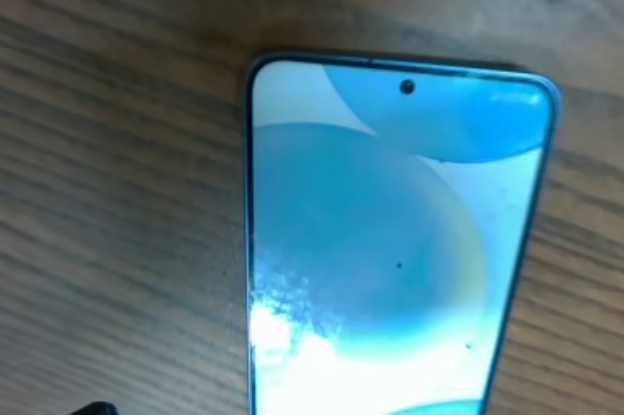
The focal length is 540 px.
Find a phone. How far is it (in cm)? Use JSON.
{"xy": [397, 144], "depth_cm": 13.4}
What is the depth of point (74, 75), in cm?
12.8
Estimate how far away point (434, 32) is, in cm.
13.1
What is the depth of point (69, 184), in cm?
14.0
